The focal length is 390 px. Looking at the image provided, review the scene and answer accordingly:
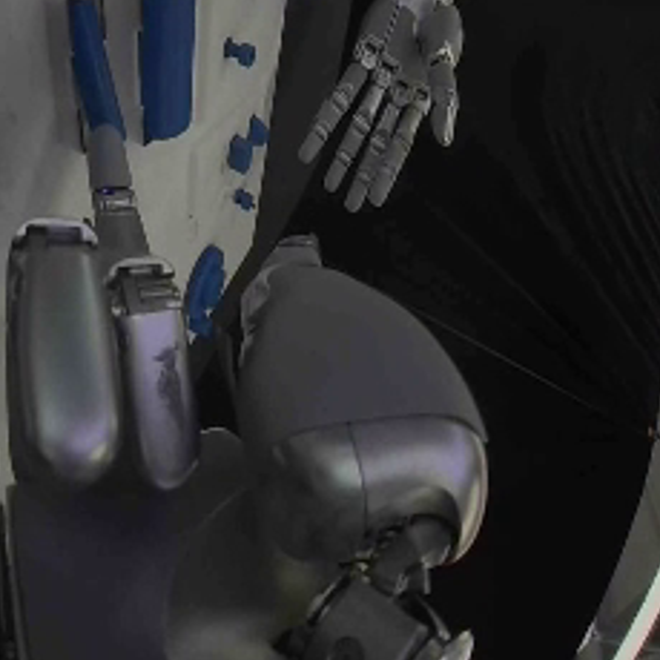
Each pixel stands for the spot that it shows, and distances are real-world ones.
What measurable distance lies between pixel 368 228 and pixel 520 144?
395 mm

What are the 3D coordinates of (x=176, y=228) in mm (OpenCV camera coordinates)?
(-122, -64, 286)

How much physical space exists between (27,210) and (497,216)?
935mm

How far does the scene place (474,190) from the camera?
33.99 inches

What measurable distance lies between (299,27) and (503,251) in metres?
0.688

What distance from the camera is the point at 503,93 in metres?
0.772

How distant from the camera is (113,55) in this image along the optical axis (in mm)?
145

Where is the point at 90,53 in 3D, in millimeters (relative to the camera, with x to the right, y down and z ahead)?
(-87, -82, 108)

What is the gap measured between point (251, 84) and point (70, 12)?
0.244 meters

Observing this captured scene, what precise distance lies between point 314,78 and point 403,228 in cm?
43.0

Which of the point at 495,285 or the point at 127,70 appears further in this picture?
the point at 495,285

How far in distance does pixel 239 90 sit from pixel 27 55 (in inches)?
8.94

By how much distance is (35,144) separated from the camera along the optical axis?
4.85 inches

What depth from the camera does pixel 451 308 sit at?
0.986 metres

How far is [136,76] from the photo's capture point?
0.551ft

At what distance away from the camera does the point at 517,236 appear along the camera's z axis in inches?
35.20

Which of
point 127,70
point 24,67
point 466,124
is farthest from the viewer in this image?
point 466,124

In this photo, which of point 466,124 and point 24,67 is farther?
point 466,124

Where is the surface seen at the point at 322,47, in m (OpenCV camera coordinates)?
(0.006, -0.357, 0.553)

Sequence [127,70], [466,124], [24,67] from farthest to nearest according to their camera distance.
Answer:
[466,124] → [127,70] → [24,67]

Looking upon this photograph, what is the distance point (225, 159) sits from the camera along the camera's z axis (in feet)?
1.081

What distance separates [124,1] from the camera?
0.137 meters
